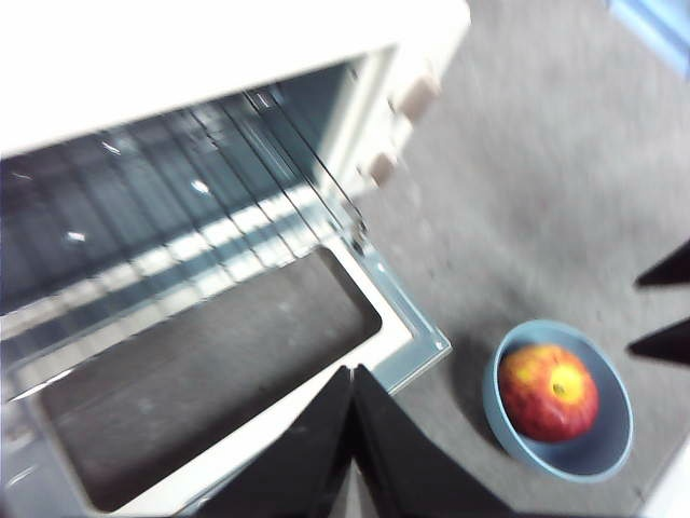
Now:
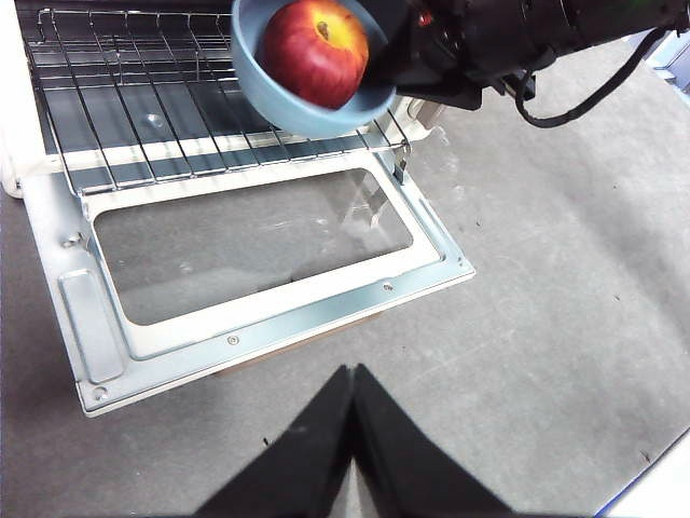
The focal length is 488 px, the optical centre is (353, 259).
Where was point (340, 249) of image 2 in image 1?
[305, 337]
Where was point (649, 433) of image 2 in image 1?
[639, 466]
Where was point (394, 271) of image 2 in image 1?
hidden
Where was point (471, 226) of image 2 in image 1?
[442, 268]
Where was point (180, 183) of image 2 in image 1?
[119, 324]
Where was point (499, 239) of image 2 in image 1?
[472, 276]
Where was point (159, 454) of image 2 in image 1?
out of view
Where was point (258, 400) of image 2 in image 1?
out of view
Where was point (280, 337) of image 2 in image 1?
hidden
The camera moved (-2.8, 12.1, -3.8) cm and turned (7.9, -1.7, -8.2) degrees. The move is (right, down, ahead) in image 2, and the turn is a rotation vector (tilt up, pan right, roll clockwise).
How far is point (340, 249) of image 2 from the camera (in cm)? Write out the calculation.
Same point in image 1: (305, 337)
Lens distortion: small
Without the rotation = (305, 337) rotated by (-7.9, 1.7, 8.2) degrees = (302, 401)
Parallax in y = 401 − 249 = 152 px
Pixels from centre = 401 − 259 = 142 px
Depth = (focal length × move down − pixels from centre × move ahead) ÷ parallax = (488 × 12.1 − 142 × (-3.8)) ÷ 152 = (5904.8 − (-539.6)) ÷ 152 = 6444.4 ÷ 152 = 42.4 cm
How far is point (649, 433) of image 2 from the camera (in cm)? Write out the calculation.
Same point in image 1: (639, 466)
Lens distortion: small
Without the rotation = (639, 466) rotated by (-7.9, 1.7, 8.2) degrees = (642, 601)
Parallax in y = 601 − 433 = 168 px
Pixels from centre = 601 − 259 = 342 px
Depth = (focal length × move down − pixels from centre × move ahead) ÷ parallax = (488 × 12.1 − 342 × (-3.8)) ÷ 168 = (5904.8 − (-1299.6)) ÷ 168 = 7204.4 ÷ 168 = 42.9 cm
